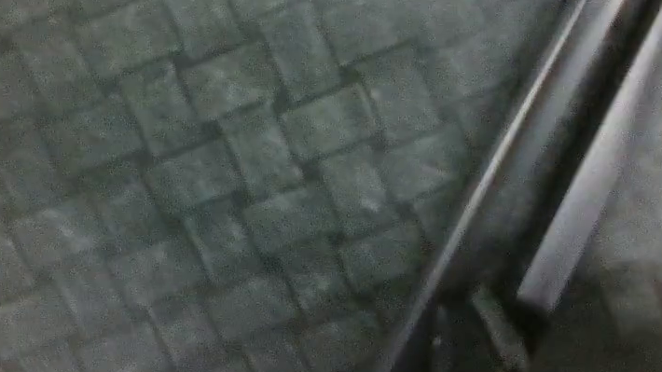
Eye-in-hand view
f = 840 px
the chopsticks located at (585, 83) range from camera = 12 cm
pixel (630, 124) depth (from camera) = 12 cm
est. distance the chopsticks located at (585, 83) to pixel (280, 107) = 4 cm
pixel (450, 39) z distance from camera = 12 cm
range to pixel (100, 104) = 12 cm
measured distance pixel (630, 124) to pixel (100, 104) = 7 cm
